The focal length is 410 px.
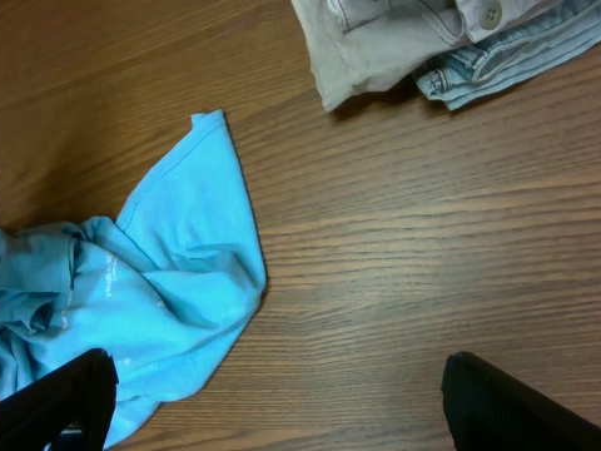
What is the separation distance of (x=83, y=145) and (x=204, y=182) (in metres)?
0.167

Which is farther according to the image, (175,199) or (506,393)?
(175,199)

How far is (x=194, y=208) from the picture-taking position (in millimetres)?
370

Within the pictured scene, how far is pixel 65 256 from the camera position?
37.3 centimetres

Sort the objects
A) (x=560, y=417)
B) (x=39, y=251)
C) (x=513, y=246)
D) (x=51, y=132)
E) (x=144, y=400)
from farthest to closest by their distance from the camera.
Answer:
1. (x=51, y=132)
2. (x=39, y=251)
3. (x=144, y=400)
4. (x=513, y=246)
5. (x=560, y=417)

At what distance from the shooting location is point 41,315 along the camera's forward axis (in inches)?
14.88

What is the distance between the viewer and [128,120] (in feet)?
1.367

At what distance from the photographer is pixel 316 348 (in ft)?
1.070

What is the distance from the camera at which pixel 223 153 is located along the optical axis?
1.204 feet

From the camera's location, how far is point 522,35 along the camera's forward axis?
28.3 cm

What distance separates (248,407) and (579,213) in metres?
0.288

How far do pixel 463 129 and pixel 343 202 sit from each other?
10.8cm

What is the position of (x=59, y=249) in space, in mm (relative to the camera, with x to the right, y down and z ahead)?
(-229, 23, 371)

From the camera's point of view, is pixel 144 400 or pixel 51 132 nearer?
pixel 144 400

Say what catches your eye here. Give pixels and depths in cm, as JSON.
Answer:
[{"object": "shirt", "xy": [143, 301], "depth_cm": 33.6}]

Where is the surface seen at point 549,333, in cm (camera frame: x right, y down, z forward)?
(16.9, 7.4, 28.4)

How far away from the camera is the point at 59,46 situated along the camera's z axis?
0.464 m

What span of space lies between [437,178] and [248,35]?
0.226m
